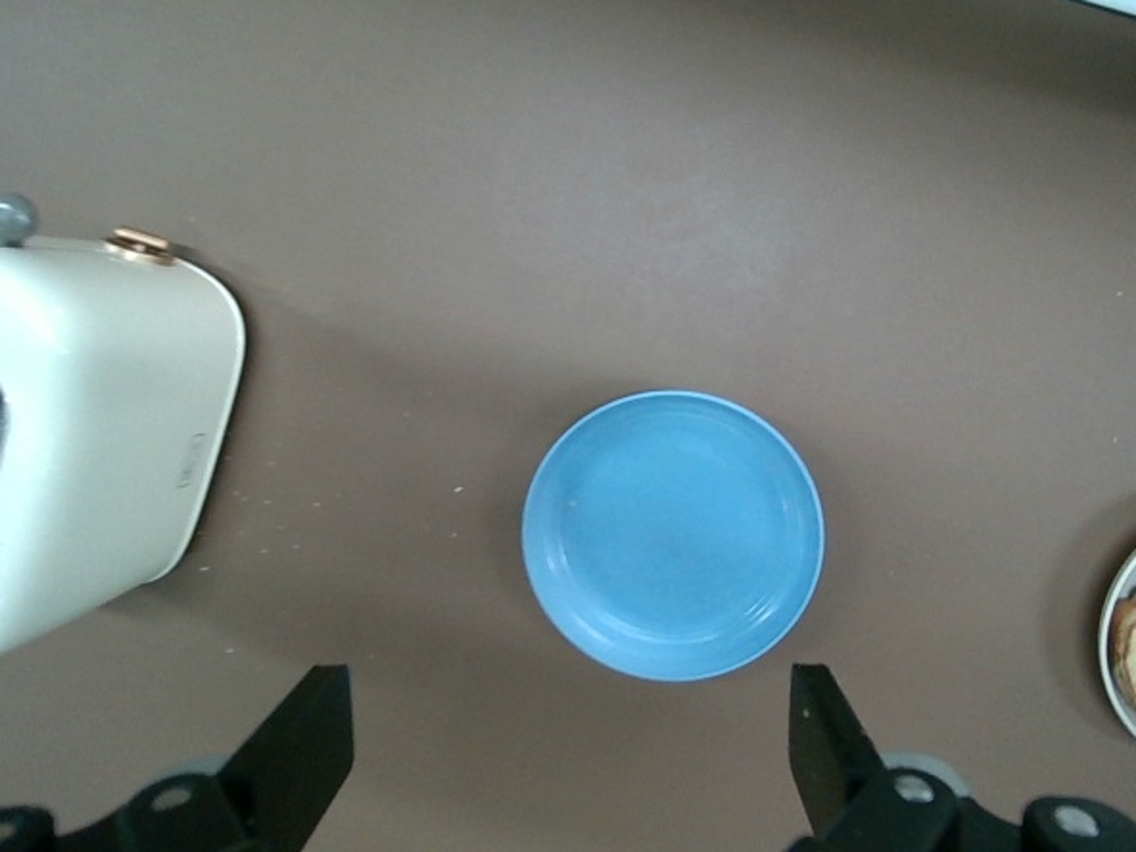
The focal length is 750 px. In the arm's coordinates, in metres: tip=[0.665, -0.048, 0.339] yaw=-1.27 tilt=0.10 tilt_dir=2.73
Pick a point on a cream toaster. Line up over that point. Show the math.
Cream toaster: at (96, 430)
Where the gripper would land: (636, 412)
Error right in the picture ≈ -0.277 m
Error up in the picture ≈ 0.016 m (as if seen from straight overhead; perspective puts the point's pixel below the landing spot)
Picture right, in the arm's axes = (cos(yaw), sin(yaw)) = (cos(-1.27), sin(-1.27)) = (0.296, -0.955)
Picture up, in the arm's axes = (-sin(yaw), cos(yaw)) = (0.955, 0.296)
Move = error right × picture right + error up × picture up = -0.277 × (0.296, -0.955) + 0.016 × (0.955, 0.296) = (-0.067, 0.269) m
New position = tip + move = (0.665, -0.048) + (-0.067, 0.269) = (0.598, 0.221) m
Distance to move = √((-0.067)² + 0.269²) = 0.277 m
Already lined up (within 0.02 m)? 0.277 ≥ 0.02, so no
